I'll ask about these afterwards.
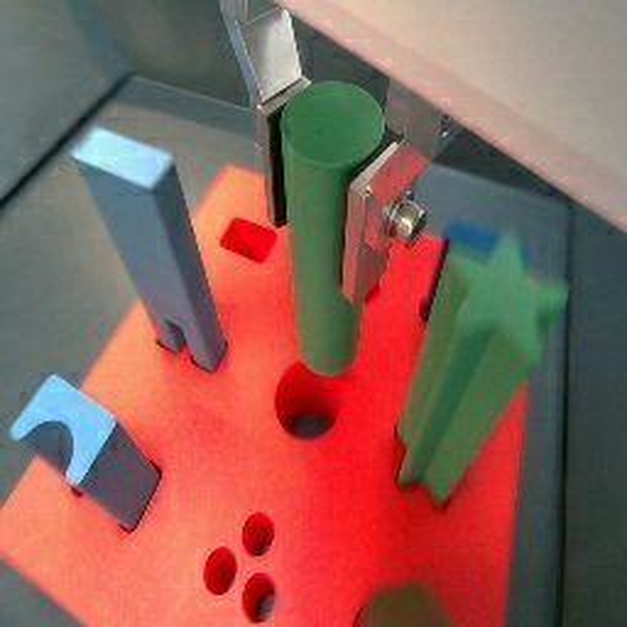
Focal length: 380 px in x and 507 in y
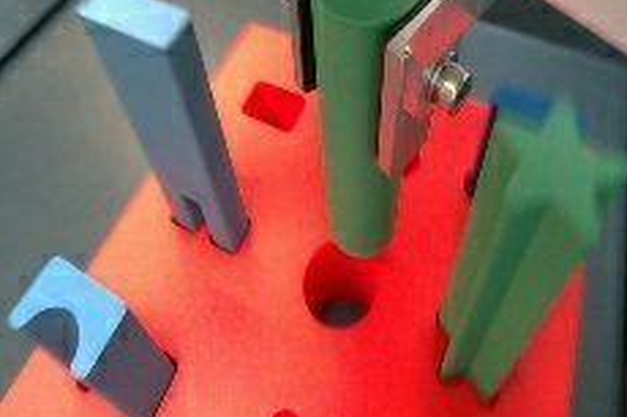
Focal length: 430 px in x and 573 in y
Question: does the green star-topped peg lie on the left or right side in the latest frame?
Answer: right

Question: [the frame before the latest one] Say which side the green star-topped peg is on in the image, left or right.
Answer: right

